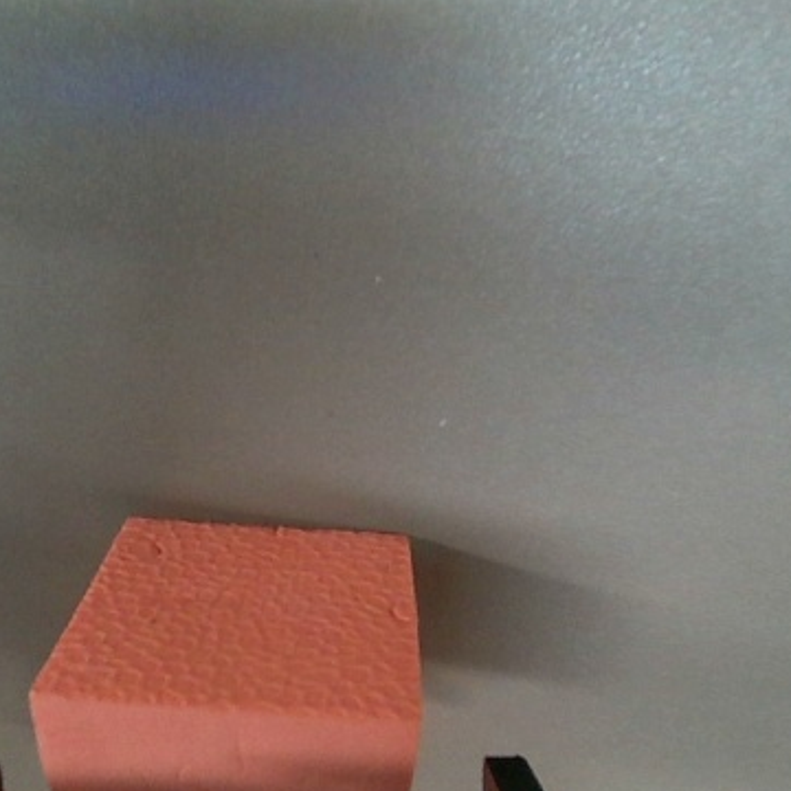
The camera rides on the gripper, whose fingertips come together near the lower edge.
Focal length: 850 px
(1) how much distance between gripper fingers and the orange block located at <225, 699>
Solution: approx. 4.1 cm
